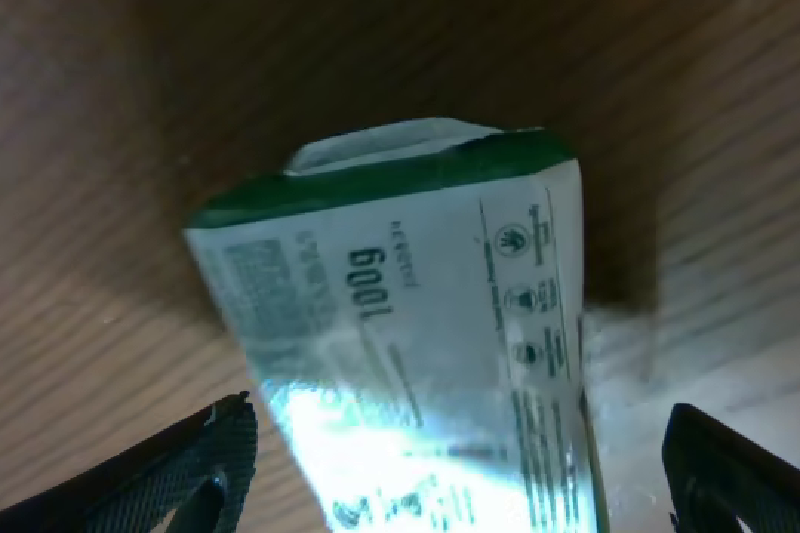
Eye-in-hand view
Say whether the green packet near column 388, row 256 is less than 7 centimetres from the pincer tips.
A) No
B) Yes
B
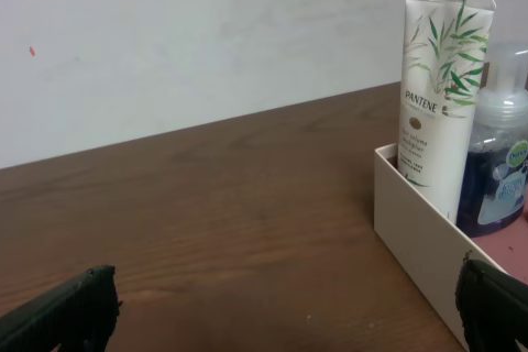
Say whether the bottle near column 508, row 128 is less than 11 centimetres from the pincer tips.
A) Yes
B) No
B
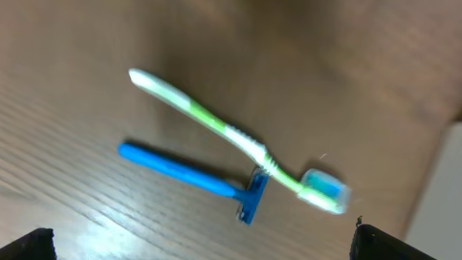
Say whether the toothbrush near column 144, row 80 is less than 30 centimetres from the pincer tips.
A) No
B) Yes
B
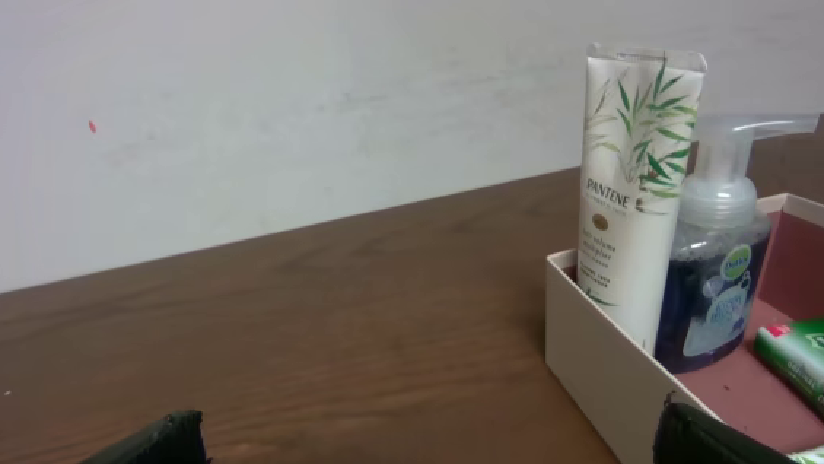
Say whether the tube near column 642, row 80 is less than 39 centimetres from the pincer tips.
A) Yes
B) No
A
